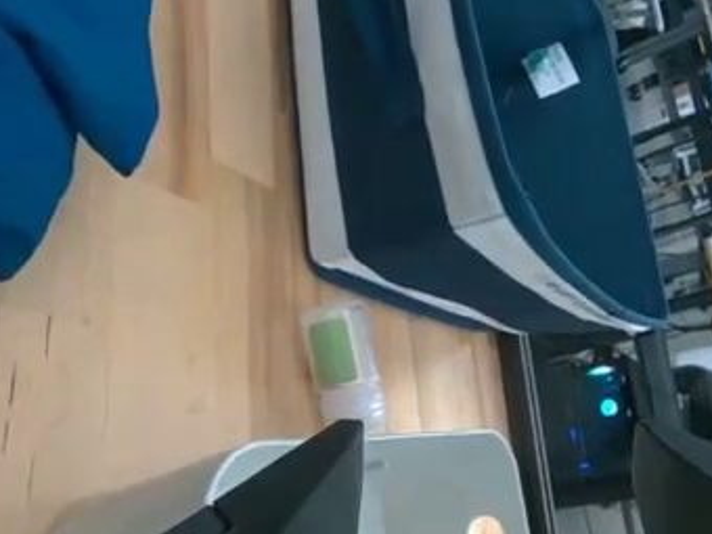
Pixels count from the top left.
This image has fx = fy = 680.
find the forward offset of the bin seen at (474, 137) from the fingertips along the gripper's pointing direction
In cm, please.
The bin seen at (474, 137): 20.1 centimeters.
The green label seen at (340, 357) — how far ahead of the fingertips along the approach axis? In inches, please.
Close to 8.1 inches.
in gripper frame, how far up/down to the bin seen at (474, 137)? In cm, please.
The TCP, moving up or down in the gripper's own frame to center on the bin seen at (474, 137), needs to go 3.0 centimeters up.
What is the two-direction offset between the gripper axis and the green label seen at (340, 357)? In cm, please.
It's 6.2 centimeters to the left and 7.2 centimeters down in the gripper's frame.
